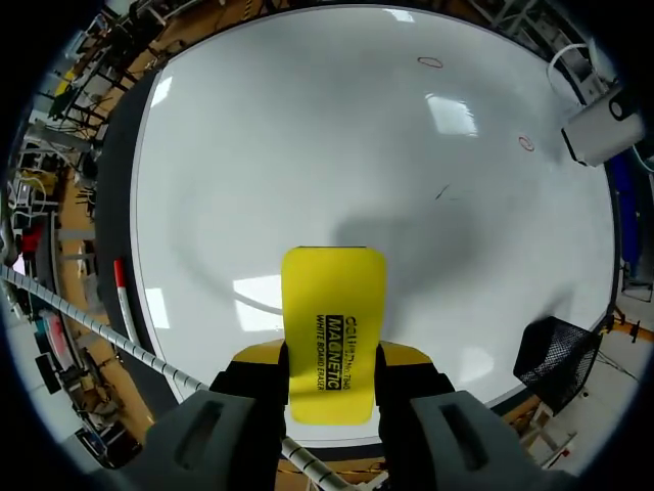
Straight-line distance, pixel (x=198, y=243) to the eraser located at (x=333, y=298)?
=> 6.1 inches
What is the depth value of pixel (x=355, y=433)?
=> 7.0 inches
distance pixel (x=187, y=184) and pixel (x=209, y=138)
=> 2.0 inches
